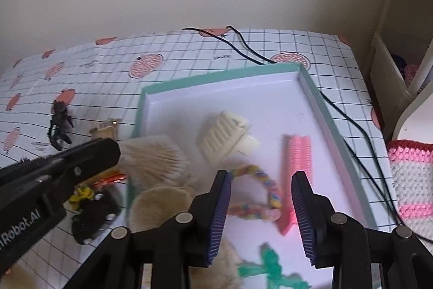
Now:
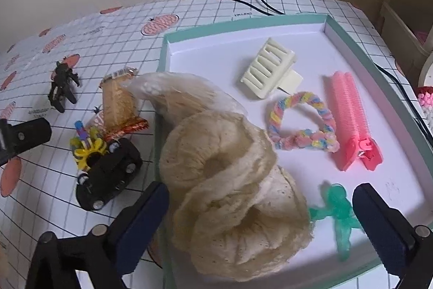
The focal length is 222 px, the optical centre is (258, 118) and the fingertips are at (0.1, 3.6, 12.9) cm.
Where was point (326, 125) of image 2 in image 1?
[273, 194]
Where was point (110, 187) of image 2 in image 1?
[96, 228]
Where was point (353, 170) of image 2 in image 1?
[292, 234]
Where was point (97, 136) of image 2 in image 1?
[86, 185]
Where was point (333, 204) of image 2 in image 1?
[266, 265]
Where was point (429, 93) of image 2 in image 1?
[402, 147]
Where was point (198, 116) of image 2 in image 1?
[152, 191]
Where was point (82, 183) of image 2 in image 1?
[76, 221]
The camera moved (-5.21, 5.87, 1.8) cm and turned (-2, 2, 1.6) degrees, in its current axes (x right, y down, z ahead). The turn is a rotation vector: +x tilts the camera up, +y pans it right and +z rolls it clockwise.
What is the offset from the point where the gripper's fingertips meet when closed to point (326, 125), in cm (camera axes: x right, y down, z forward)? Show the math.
In image 1: (273, 194)
Lens distortion: small
Corrected for the turn = (273, 194) rotated by (2, -2, -1.6) degrees = (267, 185)
Parallax in y = 185 − 125 = 60 px
Pixels from centre = 185 − 118 = 67 px
Depth = (focal length × move down − pixels from centre × move ahead) ÷ parallax = (222 × 5.87 − 67 × 1.8) ÷ 60 = (1303.14 − 120.6) ÷ 60 = 1182.54 ÷ 60 = 19.7 cm
Right of the camera ≈ 6.3 cm
Down from the camera ≈ 0.6 cm
From the fingertips = (right, down, depth) − fingertips = (6.3, 0.6, 19.7) − (0.1, 3.6, 12.9) = (6.2, -3.0, 6.8) cm
If I closed now, would that point be between the fingertips? no
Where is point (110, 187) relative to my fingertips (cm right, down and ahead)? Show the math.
In image 1: (96, 228)
Lens distortion: too large to triangulate
Depth by eye ≈ 14.0 cm
Right of the camera ≈ -11.6 cm
Down from the camera ≈ 5.4 cm
From the fingertips = (right, down, depth) − fingertips = (-11.6, 5.4, 14.0) − (0.1, 3.6, 12.9) = (-11.7, 1.8, 1.1) cm
If I closed now, would that point be between the fingertips? no
